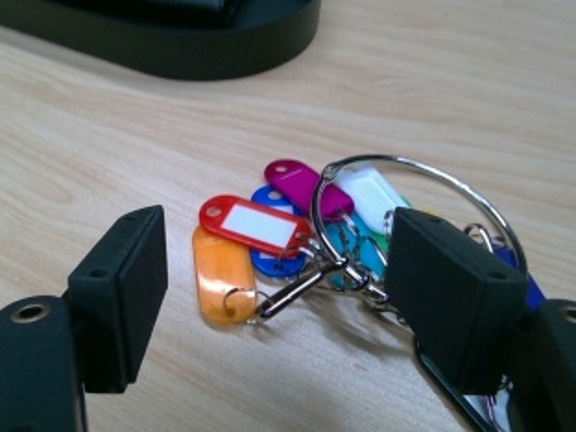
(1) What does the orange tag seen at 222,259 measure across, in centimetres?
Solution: roughly 2.1 cm
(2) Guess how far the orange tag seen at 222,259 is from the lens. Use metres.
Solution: 0.154 m or so.
